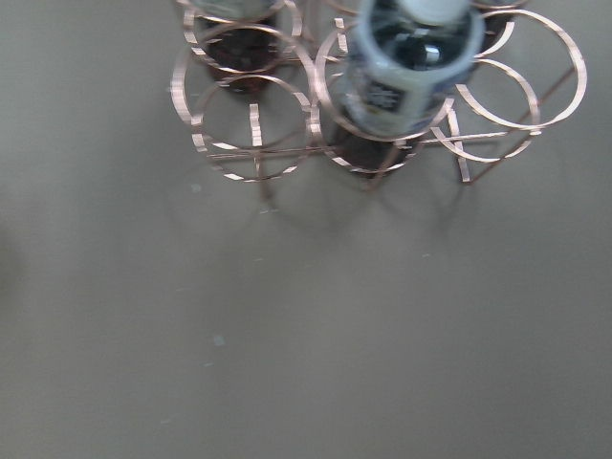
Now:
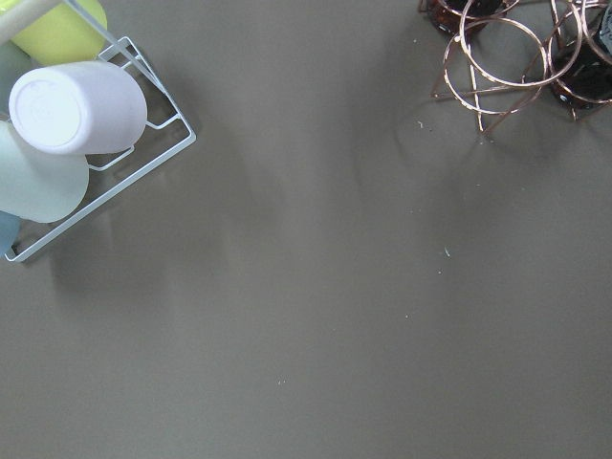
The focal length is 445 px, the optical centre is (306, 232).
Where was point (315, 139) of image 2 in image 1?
[70, 201]
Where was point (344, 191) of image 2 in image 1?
[100, 265]
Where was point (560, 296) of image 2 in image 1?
[346, 392]
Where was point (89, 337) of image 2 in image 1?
out of view
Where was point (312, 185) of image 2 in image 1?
[60, 258]
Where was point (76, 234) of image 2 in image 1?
out of view
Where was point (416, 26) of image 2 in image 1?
[199, 80]
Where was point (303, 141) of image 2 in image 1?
[55, 203]
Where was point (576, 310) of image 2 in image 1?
[363, 408]
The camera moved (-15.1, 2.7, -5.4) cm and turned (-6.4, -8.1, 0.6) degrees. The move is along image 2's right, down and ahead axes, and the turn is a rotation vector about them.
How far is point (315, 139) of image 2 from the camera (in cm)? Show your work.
Match in image 1: (70, 201)
Lens distortion: small
With the camera's turn undone = (70, 201) rotated by (6.4, 8.1, -0.6) degrees = (142, 156)
Parallax in x = 142 - 315 = -173 px
Pixels from centre = 142 - 306 = -164 px
Depth = (focal length * move right - pixels from centre * move ahead) / parallax = (445 * (-15.1) - (-164) * (-5.4)) / (-173) = (-6719.5 - 885.6) / (-173) = -7605.1 / (-173) = 44.0 cm
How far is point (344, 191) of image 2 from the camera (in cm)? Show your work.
Match in image 1: (100, 265)
Lens distortion: small
With the camera's turn undone = (100, 265) rotated by (6.4, 8.1, -0.6) degrees = (173, 216)
Parallax in x = 173 - 344 = -171 px
Pixels from centre = 173 - 306 = -133 px
Depth = (focal length * move right - pixels from centre * move ahead) / parallax = (445 * (-15.1) - (-133) * (-5.4)) / (-171) = (-6719.5 - 718.2) / (-171) = -7437.7 / (-171) = 43.5 cm
